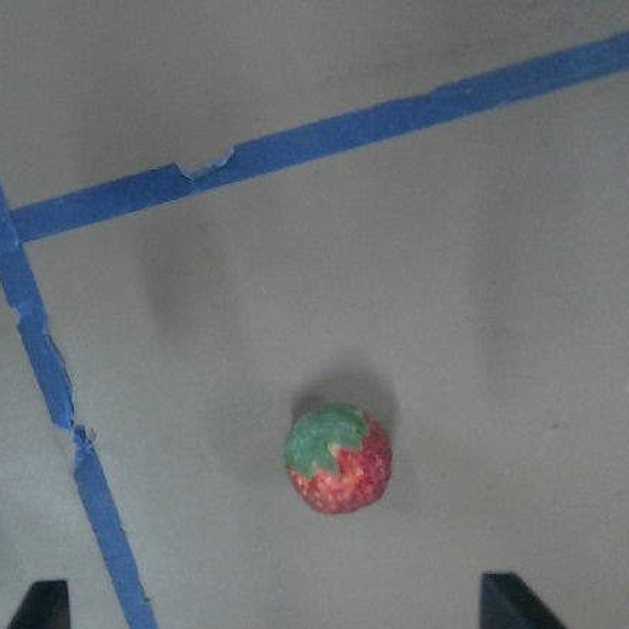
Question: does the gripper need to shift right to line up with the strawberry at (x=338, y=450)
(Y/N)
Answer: Y

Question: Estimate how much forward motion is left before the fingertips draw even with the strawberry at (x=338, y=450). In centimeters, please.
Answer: Close to 3.3 cm.

